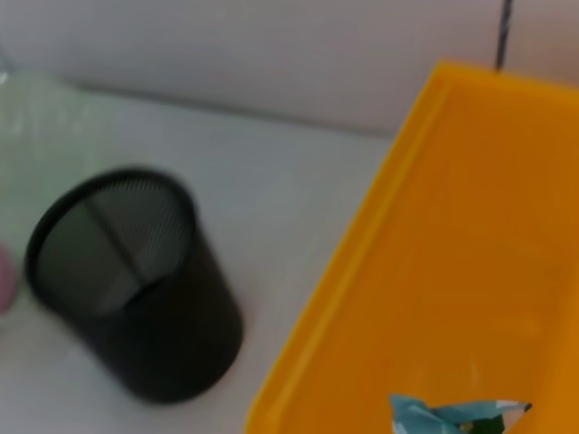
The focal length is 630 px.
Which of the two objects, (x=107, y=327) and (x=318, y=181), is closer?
(x=107, y=327)

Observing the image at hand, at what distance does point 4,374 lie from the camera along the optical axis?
0.386m

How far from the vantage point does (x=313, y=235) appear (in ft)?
1.323

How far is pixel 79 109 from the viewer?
0.476 meters

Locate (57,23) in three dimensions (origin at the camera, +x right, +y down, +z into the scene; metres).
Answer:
(-0.179, -0.150, 0.497)

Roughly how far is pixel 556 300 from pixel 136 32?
0.341m

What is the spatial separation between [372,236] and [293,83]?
22.4cm

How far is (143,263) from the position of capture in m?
0.381

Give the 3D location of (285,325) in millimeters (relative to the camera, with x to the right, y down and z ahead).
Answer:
(-2, 63, 370)

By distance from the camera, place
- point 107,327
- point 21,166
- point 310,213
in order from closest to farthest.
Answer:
point 107,327, point 310,213, point 21,166

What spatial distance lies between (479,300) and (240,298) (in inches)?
5.51

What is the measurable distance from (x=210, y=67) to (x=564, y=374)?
315 mm

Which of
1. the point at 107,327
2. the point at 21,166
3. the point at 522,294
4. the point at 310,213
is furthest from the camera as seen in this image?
the point at 21,166

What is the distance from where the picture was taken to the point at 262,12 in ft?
1.349

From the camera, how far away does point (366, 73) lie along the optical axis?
0.423 meters

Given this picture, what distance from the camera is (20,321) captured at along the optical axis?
406 millimetres

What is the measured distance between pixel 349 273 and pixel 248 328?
13.8cm

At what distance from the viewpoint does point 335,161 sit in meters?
0.436

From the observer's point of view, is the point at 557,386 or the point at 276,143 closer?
the point at 557,386

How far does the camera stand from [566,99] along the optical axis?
29.5 cm

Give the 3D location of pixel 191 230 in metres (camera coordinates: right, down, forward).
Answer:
(-0.047, 0.006, 0.301)

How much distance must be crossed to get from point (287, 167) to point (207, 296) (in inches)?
5.93

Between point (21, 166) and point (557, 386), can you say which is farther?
point (21, 166)
